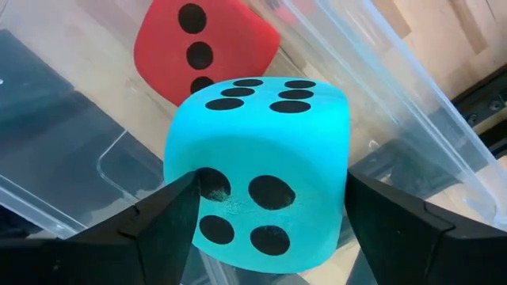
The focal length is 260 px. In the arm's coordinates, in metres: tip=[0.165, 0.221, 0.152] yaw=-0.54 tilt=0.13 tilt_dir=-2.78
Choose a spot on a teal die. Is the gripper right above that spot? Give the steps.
Teal die: at (257, 171)
Spot straight below the gripper: (277, 185)
Error right in the image: about -0.008 m
Error up in the image: about 0.010 m
Image right, in the arm's axes = (cos(yaw), sin(yaw)) = (cos(-0.54), sin(-0.54)) = (0.858, -0.514)
Image up, in the arm's axes = (-sin(yaw), cos(yaw)) = (0.514, 0.858)
Move = error right * image right + error up * image up = -0.008 * (0.858, -0.514) + 0.010 * (0.514, 0.858) = (-0.002, 0.013) m
New position = tip + move = (0.165, 0.221) + (-0.002, 0.013) = (0.163, 0.234) m
Length of the move = sqrt((-0.002)^2 + 0.013^2) = 0.013 m
Lined up (within 0.02 m)? 0.013 < 0.02, so yes
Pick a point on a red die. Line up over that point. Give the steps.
Red die: at (205, 51)
Spot straight below the gripper: (277, 185)
Error right in the image: about -0.048 m
Error up in the image: about 0.043 m
Image right, in the arm's axes = (cos(yaw), sin(yaw)) = (cos(-0.54), sin(-0.54)) = (0.858, -0.514)
Image up, in the arm's axes = (-sin(yaw), cos(yaw)) = (0.514, 0.858)
Move = error right * image right + error up * image up = -0.048 * (0.858, -0.514) + 0.043 * (0.514, 0.858) = (-0.019, 0.062) m
New position = tip + move = (0.165, 0.221) + (-0.019, 0.062) = (0.146, 0.283) m
Length of the move = sqrt((-0.019)^2 + 0.062^2) = 0.065 m
Lined up before moving (within 0.02 m)? 0.065 >= 0.02, so no
